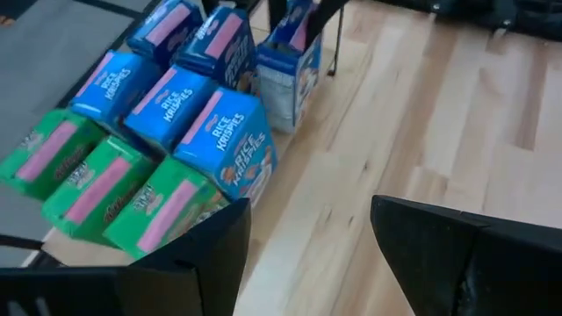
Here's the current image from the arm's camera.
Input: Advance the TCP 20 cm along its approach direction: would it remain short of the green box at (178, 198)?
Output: no
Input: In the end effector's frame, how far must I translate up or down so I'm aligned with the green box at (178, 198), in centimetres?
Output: 3.7 cm down
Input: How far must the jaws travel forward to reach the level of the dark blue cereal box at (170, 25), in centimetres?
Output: 21.5 cm
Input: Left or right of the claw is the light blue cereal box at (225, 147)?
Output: left
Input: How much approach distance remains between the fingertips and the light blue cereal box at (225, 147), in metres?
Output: 0.109 m
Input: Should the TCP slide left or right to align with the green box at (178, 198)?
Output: left
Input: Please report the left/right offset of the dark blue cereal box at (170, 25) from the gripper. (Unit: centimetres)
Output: 12.4 cm left
